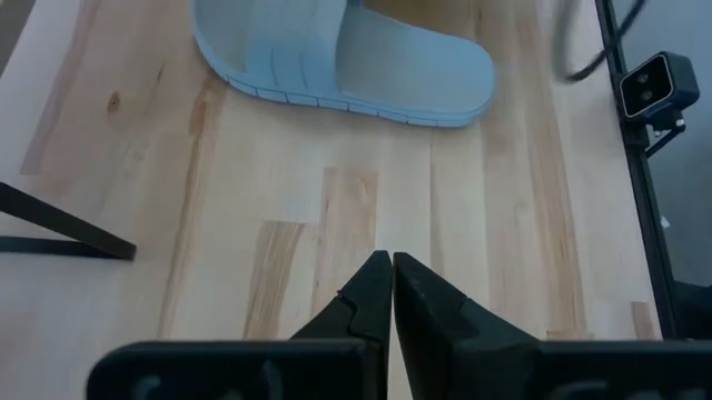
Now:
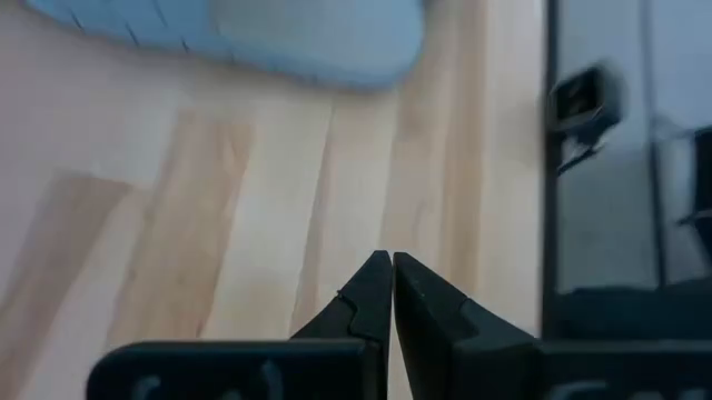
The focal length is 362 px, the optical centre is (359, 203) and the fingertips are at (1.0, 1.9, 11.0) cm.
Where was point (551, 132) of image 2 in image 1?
[625, 121]
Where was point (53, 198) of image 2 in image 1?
[261, 237]
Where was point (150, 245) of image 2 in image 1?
[324, 263]
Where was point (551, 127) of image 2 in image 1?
[624, 115]
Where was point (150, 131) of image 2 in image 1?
[310, 183]
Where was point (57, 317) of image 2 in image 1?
[278, 317]
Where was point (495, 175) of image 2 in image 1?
[579, 170]
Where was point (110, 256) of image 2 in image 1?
[301, 273]
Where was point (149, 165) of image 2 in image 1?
[313, 207]
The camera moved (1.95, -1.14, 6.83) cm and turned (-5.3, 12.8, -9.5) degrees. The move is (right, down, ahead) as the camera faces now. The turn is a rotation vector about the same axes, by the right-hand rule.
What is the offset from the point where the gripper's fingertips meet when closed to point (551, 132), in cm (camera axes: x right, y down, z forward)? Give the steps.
In image 1: (625, 121)
Lens distortion: small, but the parallax is too slight for a reliable depth
Depth by eye ~ 30.6 cm
Right of the camera ~ 16.4 cm
Down from the camera ~ -6.1 cm
From the fingertips = (right, down, depth) - fingertips = (16.4, -6.1, 30.6) - (1.0, 1.9, 11.0) = (15.4, -8.0, 19.6) cm
If I closed now, would that point be between the fingertips? no
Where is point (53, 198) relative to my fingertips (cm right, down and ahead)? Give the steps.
In image 1: (261, 237)
Lens distortion: small
Corrected for the turn = (261, 237) rotated by (5.3, -12.8, 9.5) degrees = (166, 180)
Parallax in x = 166 - 53 = 113 px
Pixels from centre = 166 - 359 = -193 px
Depth = (focal length * move right - pixels from centre * move ahead) / parallax = (362 * 1.95 - (-193) * 6.83) / 113 = (705.9 - (-1318.19)) / 113 = 2024.09 / 113 = 17.9 cm
Right of the camera ~ -15.3 cm
Down from the camera ~ -0.3 cm
From the fingertips = (right, down, depth) - fingertips = (-15.3, -0.3, 17.9) - (1.0, 1.9, 11.0) = (-16.3, -2.2, 6.9) cm
If I closed now, would that point be between the fingertips? no
